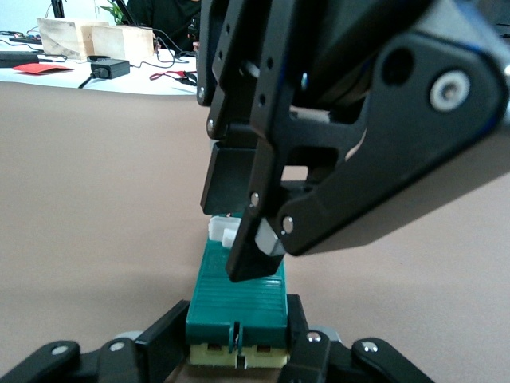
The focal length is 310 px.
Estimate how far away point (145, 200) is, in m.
0.251
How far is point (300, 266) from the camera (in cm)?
19.9
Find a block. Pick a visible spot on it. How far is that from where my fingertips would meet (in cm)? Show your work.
Where the fingertips would meet: at (238, 311), depth ≈ 16.4 cm
Block: at (128, 43), depth ≈ 87.4 cm
Forward = object depth − fingertip depth = 87.4 − 16.4 = 71.0 cm
Right of the fingertips ≈ -35.7 cm
Down from the fingertips ≈ -49.4 cm
Distance = √(forward² + right² + down²) = √(71.0² + (-35.7)² + (-49.4)²) = 93.6 cm
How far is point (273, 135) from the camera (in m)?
0.093
